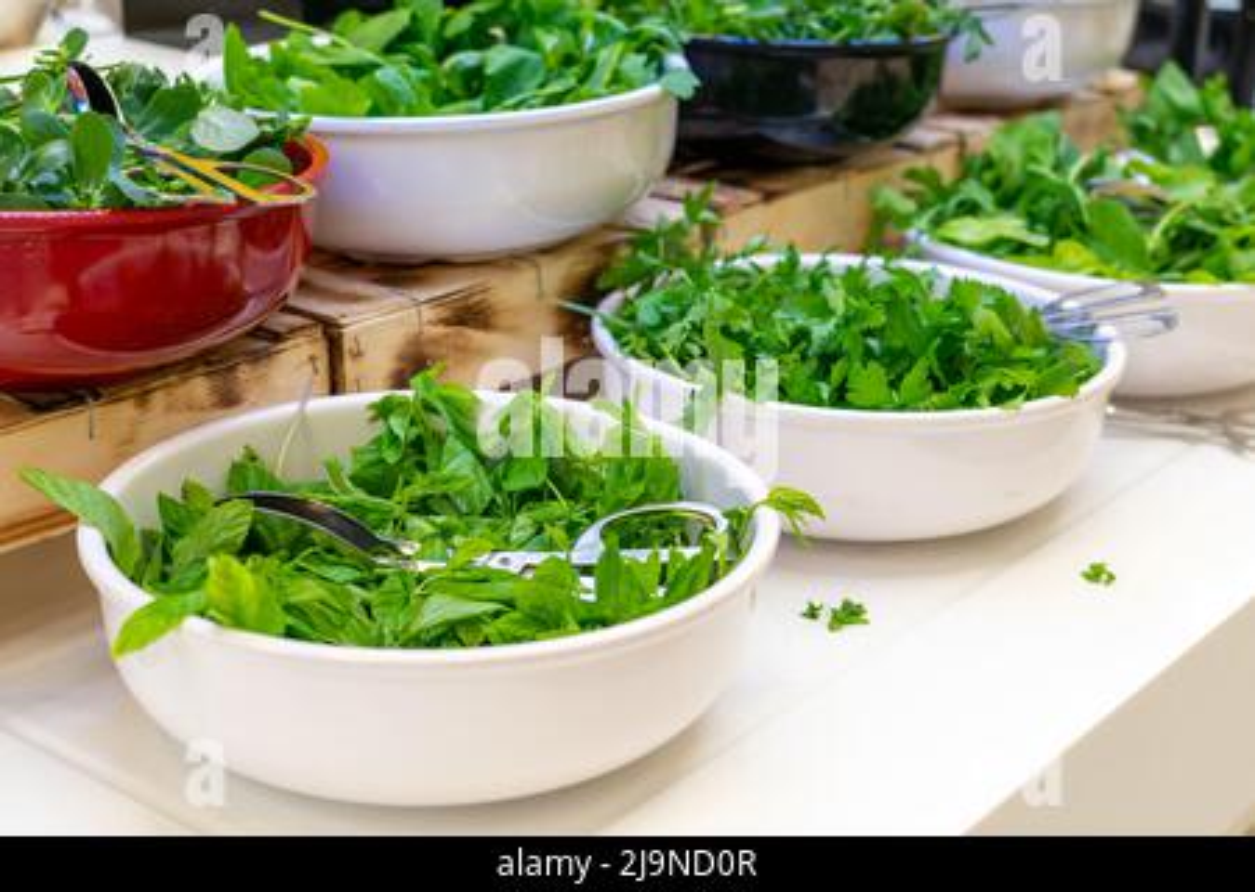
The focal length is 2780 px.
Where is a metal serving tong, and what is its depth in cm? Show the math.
Location: (492, 561)
Endpoints: (241, 500), (726, 528)
Size in the image = sqrt((726 - 241)**2 + (528 - 500)**2) = 486 px
Actual size ~ 22.7 cm
Distance from the camera = focal length * actual size / size in the image = 2780 * 22.7 / 486 = 129.8 cm
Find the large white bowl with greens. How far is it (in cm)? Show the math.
Location: (425, 689)
Endpoints: (107, 628), (737, 667)
Size in the image = sqrt((737 - 107)**2 + (667 - 628)**2) = 631 px
Actual size ~ 27.1 cm
Distance from the camera = focal length * actual size / size in the image = 2780 * 27.1 / 631 = 119.4 cm
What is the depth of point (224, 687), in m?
1.188
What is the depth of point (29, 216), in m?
1.239
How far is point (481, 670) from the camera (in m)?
1.167
